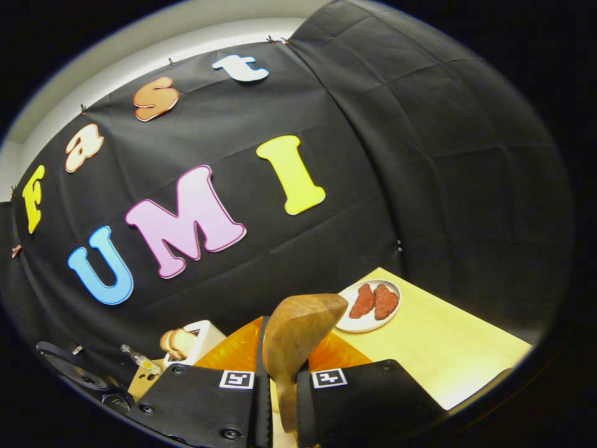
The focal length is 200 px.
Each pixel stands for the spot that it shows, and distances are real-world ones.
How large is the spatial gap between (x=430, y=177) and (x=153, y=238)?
3.339 feet

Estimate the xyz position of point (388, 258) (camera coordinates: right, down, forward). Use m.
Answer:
(0.421, 0.177, 0.849)

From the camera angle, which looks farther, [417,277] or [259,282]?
[417,277]

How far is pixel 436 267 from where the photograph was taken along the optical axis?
71.8 cm

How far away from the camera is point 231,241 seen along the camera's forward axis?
2.047 ft

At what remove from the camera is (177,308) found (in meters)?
0.555

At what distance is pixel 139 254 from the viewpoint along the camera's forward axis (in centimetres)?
51.4

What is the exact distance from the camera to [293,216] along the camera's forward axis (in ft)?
2.289

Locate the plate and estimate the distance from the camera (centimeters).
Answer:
(372,303), 48.0 centimeters

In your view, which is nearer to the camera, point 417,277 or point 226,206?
point 226,206

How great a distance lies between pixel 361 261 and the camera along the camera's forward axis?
2.612ft

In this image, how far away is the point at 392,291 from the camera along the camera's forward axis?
48.4 cm

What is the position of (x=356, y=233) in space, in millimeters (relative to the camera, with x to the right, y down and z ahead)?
(237, 40, 786)

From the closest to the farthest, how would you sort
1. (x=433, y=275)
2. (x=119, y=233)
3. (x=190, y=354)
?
(x=190, y=354) < (x=119, y=233) < (x=433, y=275)

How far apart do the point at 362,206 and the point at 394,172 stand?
8.63 inches

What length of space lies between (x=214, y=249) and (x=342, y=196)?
522mm

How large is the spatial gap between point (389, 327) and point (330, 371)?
0.436m

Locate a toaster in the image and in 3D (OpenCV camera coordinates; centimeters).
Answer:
[194,341], at (-25.3, 33.7, 36.8)

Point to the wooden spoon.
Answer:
[296,336]

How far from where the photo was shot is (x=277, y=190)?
2.233ft
